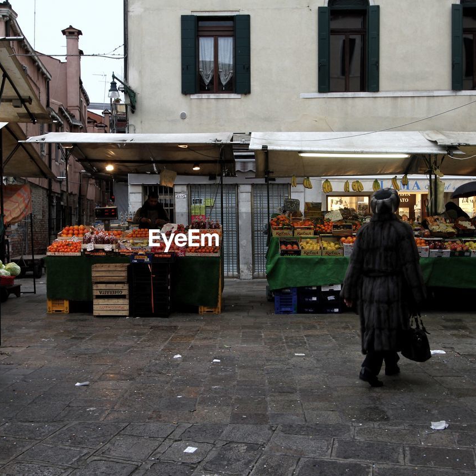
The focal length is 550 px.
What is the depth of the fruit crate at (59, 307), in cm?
944.5
